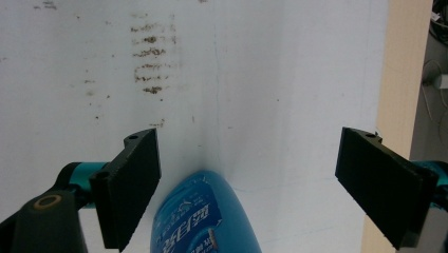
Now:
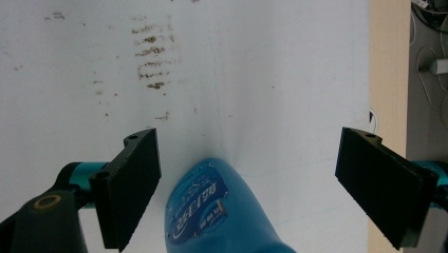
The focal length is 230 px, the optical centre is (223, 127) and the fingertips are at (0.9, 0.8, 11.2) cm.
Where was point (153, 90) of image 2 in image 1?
[150, 94]
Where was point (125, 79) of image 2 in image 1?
[119, 81]
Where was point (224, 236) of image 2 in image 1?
out of view
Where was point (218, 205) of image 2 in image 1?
[209, 235]
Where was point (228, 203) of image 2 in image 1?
[220, 234]
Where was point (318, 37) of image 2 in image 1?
[330, 51]
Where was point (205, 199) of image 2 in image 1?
[196, 223]
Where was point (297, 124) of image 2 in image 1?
[299, 140]
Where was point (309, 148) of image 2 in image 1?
[309, 165]
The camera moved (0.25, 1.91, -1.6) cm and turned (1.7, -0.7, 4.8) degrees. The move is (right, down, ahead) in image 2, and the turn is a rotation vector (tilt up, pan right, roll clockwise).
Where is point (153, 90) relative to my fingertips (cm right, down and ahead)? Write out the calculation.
Match in image 1: (150, 94)
Lens distortion: small
With the camera's turn undone = (150, 94) rotated by (-1.7, 0.7, -4.8) degrees = (151, 107)
Parallax in y = 107 - 90 = 17 px
Pixels from centre = 107 - 127 = -20 px
Depth = (focal length · move down - pixels from centre · move ahead) / parallax = (230 · 1.91 - (-20) · (-1.6)) / 17 = (439.3 - 32) / 17 = 407.3 / 17 = 24.0 cm
Right of the camera = (x - centre x) · depth / focal length = (153 - 223) · 24.0 / 230 = -7.3 cm
Down from the camera = (y - centre y) · depth / focal length = (90 - 127) · 24.0 / 230 = -3.9 cm
Offset = (right, down, depth) - fingertips = (-7.3, -3.9, 24.0) - (0.9, 0.8, 11.2) = (-8.2, -4.7, 12.8) cm
Would closing now pinch that exact spot? no
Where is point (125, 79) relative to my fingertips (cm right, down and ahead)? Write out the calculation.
Match in image 1: (119, 81)
Lens distortion: small
With the camera's turn undone = (119, 81) rotated by (-1.7, 0.7, -4.8) degrees = (120, 97)
Parallax in y = 97 - 79 = 18 px
Pixels from centre = 97 - 127 = -30 px
Depth = (focal length · move down - pixels from centre · move ahead) / parallax = (230 · 1.91 - (-30) · (-1.6)) / 18 = (439.3 - 48) / 18 = 391.3 / 18 = 21.7 cm
Right of the camera = (x - centre x) · depth / focal length = (125 - 223) · 21.7 / 230 = -9.2 cm
Down from the camera = (y - centre y) · depth / focal length = (79 - 127) · 21.7 / 230 = -4.5 cm
Offset = (right, down, depth) - fingertips = (-9.2, -4.5, 21.7) - (0.9, 0.8, 11.2) = (-10.1, -5.3, 10.5) cm
Would closing now pinch that exact spot? no
